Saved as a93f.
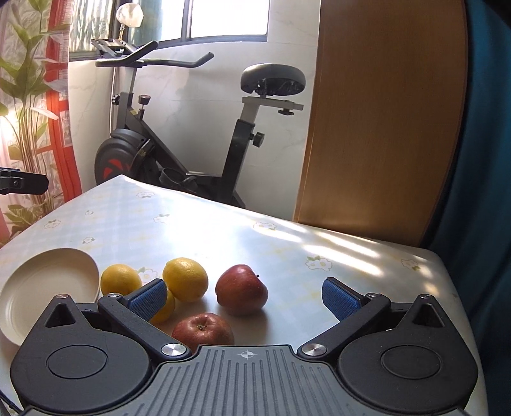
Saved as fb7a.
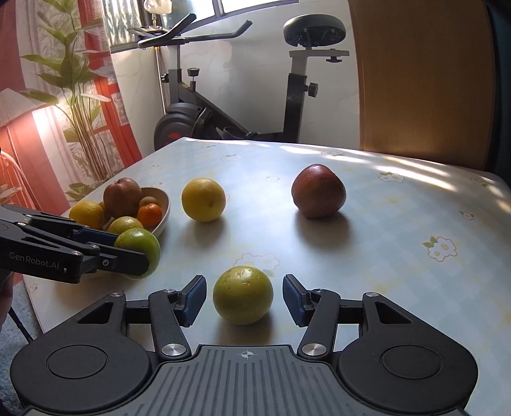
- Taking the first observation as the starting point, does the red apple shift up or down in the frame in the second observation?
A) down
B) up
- B
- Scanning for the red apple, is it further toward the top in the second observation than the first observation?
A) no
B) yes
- B
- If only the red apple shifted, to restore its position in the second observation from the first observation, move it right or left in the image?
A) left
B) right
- B
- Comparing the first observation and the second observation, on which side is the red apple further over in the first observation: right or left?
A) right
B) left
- B
